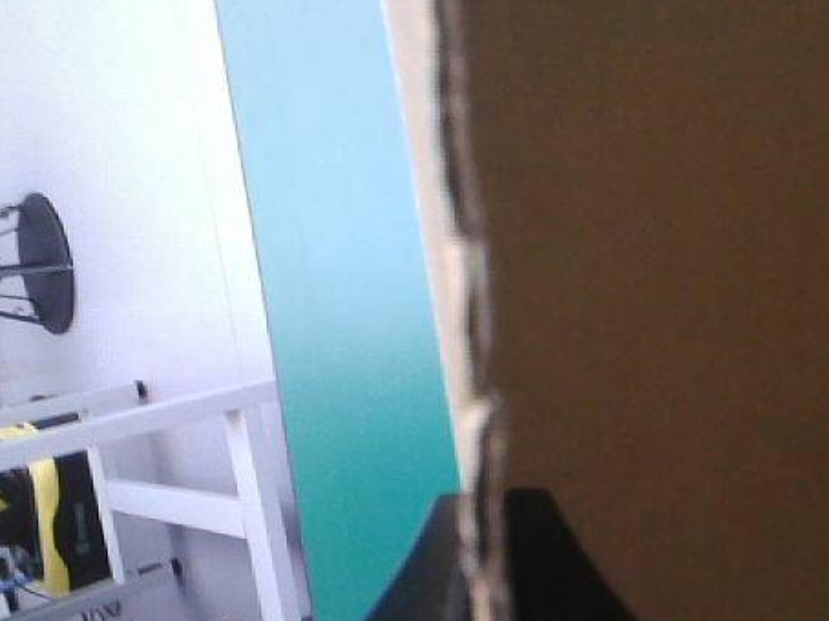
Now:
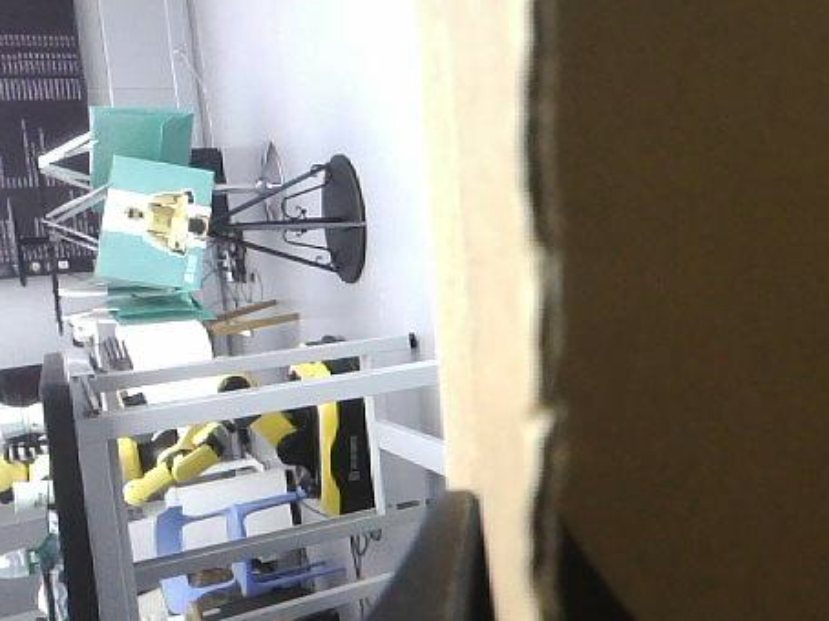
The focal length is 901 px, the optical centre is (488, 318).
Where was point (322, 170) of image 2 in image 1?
[15, 212]
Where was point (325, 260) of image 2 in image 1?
[26, 311]
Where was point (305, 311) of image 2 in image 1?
[5, 373]
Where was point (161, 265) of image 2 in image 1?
out of view
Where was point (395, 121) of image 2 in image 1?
[99, 155]
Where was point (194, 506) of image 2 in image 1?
out of view
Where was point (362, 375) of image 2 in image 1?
[88, 425]
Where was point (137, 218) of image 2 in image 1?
out of view
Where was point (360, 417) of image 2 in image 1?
[85, 479]
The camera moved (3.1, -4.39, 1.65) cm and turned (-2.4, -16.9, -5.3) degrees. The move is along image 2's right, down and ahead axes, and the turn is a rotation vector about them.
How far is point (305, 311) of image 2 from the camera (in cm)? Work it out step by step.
Match in image 1: (5, 373)
Lens distortion: small
Without the rotation = (5, 373) rotated by (2.4, 16.9, 5.3) degrees = (307, 303)
Shift in y = 303 − 311 = -8 px, too small to triangulate
Depth ≈ 443.4 cm
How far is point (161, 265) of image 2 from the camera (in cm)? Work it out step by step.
Match in image 1: out of view, so can't triangulate
Depth ≈ 330.8 cm
